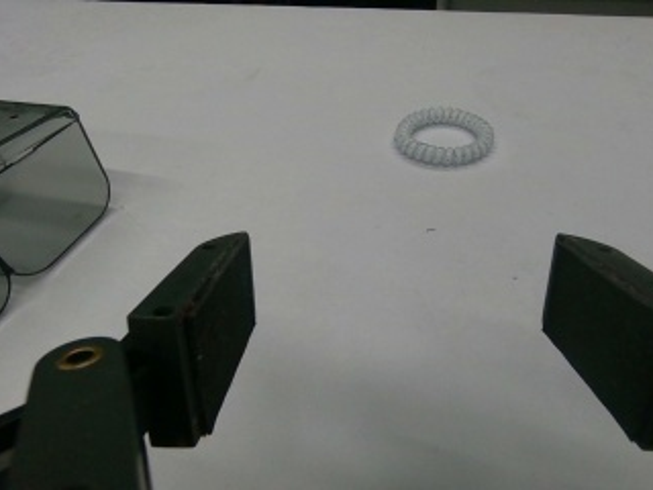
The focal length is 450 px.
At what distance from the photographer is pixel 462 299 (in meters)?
0.159

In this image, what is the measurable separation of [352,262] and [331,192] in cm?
4.8

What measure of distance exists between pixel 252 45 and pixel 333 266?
267 millimetres

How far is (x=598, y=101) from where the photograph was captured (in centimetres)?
25.7

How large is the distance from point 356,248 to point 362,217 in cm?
2.0

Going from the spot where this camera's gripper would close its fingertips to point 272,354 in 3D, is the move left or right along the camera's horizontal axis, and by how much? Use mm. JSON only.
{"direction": "left", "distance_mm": 36}

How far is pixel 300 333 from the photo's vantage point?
0.156 metres

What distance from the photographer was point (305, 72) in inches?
12.72

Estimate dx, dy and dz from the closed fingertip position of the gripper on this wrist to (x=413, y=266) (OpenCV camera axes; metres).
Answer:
(0.016, 0.002, 0.062)

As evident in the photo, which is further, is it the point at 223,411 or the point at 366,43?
the point at 366,43

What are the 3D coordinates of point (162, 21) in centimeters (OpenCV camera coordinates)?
(-15.7, -21.5, 43.9)

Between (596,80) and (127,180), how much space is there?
29.2 centimetres

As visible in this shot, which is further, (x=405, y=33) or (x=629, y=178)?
(x=405, y=33)

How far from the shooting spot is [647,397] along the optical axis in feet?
0.215

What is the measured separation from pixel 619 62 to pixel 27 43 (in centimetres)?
49.3

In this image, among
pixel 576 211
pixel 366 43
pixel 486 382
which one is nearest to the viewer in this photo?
pixel 486 382

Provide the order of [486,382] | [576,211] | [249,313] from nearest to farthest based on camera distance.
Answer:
1. [249,313]
2. [486,382]
3. [576,211]

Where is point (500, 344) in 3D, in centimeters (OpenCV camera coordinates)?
(5.8, 3.3, 14.3)

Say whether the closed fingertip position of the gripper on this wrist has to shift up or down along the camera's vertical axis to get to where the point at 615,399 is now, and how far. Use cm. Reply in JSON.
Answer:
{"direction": "down", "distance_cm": 2.1}

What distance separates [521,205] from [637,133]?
3.83 inches

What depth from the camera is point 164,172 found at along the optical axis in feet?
0.790

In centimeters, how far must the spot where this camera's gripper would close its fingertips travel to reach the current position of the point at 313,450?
5.8

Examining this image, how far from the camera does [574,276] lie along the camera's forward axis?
84mm

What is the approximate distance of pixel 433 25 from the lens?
37.3 cm

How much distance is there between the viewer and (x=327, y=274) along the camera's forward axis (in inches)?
6.88

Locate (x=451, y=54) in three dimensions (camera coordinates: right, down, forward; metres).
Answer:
(0.095, -0.144, 0.327)

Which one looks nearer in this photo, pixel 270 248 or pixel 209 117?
pixel 270 248
